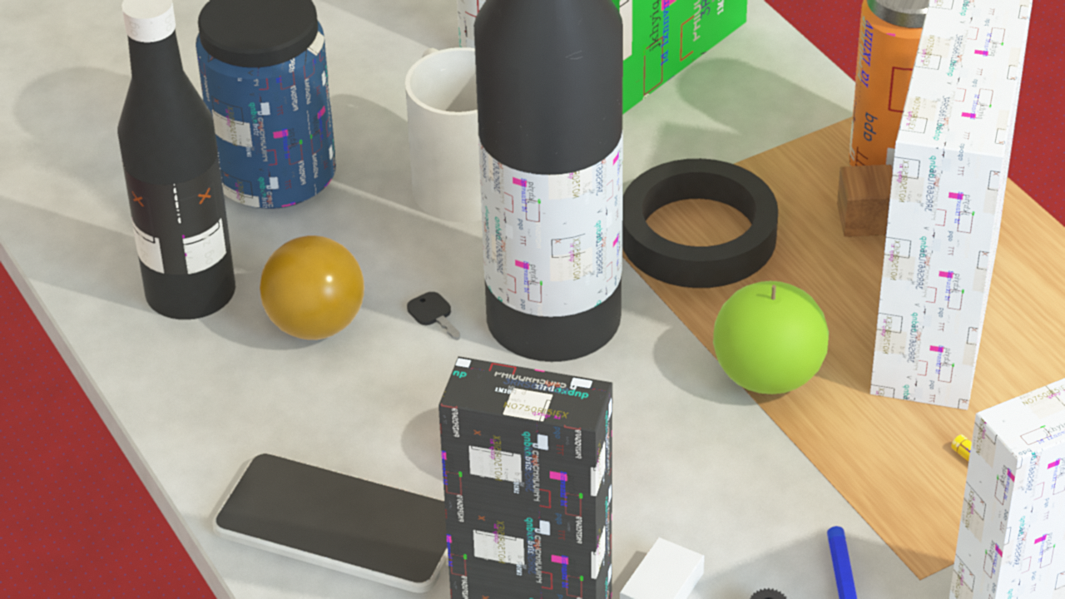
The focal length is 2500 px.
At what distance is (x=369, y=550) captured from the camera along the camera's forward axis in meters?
1.466

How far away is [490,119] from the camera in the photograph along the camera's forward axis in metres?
1.480

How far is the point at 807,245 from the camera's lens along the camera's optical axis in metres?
1.668

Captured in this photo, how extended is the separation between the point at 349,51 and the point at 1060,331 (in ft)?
1.855

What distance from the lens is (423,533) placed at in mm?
1475

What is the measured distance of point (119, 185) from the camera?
1.729 meters

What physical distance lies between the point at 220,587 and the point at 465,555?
16.7 centimetres

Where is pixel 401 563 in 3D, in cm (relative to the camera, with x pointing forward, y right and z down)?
(145.8, -7.7, 15.4)

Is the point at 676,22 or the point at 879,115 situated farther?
the point at 676,22

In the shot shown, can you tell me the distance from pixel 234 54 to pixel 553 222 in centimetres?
25.7

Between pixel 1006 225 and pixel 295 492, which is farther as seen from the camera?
pixel 1006 225

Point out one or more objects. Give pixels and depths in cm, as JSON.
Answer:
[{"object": "ball", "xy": [312, 287], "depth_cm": 156.5}, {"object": "box", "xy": [527, 482], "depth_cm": 134.1}]

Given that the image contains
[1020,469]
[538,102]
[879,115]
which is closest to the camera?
[1020,469]

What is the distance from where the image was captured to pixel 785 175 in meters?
1.722

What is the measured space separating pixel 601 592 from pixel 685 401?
19.7 centimetres

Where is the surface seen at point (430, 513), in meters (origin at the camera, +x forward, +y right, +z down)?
(1.486, -0.061, 0.128)

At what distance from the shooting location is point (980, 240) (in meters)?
1.458

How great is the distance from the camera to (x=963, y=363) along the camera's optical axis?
152.6 cm
